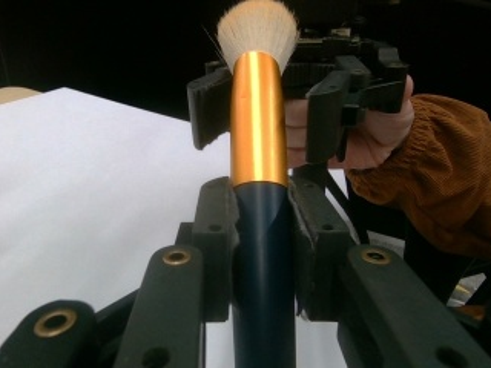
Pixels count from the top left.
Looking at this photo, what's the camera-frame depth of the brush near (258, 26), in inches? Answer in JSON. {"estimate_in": 3.9}
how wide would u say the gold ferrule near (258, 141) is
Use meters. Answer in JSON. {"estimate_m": 0.014}
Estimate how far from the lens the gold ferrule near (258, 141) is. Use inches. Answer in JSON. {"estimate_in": 3.4}
